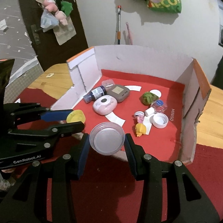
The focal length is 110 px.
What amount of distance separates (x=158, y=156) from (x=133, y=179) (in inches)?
2.22

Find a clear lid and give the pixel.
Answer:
(107, 140)

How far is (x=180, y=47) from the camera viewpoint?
799 millimetres

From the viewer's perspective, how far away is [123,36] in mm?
1044

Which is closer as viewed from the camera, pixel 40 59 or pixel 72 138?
pixel 72 138

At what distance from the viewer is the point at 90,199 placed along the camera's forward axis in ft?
0.42

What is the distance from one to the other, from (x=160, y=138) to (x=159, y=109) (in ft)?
0.21

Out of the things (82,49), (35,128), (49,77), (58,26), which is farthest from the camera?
(82,49)

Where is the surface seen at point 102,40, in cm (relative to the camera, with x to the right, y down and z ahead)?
(-11.6, -97.9, 122.6)

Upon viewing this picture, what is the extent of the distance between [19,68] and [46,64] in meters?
0.34

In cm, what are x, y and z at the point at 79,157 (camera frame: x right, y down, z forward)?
(-2.5, 3.7, 7.7)

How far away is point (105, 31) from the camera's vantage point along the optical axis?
109.4cm

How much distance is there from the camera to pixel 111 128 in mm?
131

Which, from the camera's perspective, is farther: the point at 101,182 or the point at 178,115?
the point at 178,115

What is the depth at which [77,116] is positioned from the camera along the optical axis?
6.37 inches

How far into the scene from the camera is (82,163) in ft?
0.26

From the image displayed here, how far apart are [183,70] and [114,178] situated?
271 millimetres

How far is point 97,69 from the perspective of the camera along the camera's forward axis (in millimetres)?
321
